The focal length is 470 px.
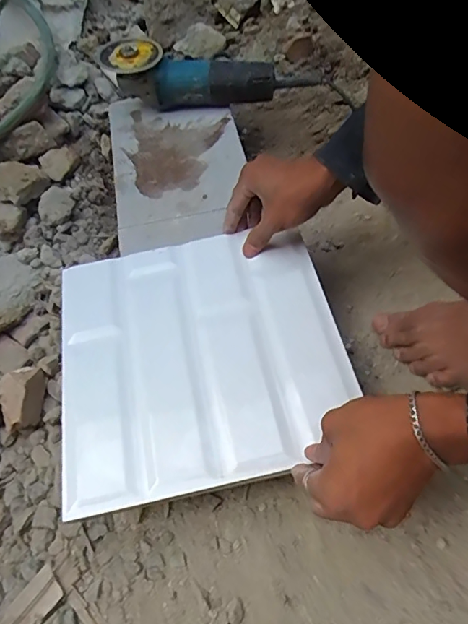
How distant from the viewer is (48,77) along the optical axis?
0.772 meters

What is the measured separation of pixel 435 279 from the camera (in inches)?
24.61

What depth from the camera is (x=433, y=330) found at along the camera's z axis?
0.552 meters

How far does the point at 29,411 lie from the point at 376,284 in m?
0.477

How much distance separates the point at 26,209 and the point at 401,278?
556 mm

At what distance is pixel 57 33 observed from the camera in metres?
0.868

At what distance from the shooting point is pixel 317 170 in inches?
18.85

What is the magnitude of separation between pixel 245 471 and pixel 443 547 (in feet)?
0.636

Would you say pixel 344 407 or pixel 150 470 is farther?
pixel 150 470

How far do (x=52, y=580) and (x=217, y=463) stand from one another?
223mm

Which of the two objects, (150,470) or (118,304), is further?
(118,304)

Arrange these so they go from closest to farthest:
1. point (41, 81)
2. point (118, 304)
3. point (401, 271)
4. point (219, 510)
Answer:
point (219, 510) < point (118, 304) < point (401, 271) < point (41, 81)

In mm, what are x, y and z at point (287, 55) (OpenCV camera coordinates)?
(99, -472, 867)

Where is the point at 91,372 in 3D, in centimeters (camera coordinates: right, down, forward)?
(-15.3, 6.5, 50.5)

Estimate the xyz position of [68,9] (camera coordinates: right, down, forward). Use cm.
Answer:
(-31.3, -57.3, 89.2)

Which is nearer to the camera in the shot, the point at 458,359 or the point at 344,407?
the point at 344,407

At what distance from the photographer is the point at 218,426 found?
0.463 m

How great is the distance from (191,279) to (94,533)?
30.1 cm

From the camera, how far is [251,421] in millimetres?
466

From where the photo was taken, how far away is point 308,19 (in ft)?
2.838

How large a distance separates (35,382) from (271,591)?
370 millimetres

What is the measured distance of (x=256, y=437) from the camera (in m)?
0.456

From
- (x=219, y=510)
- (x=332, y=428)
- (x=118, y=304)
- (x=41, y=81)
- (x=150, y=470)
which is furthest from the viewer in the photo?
(x=41, y=81)
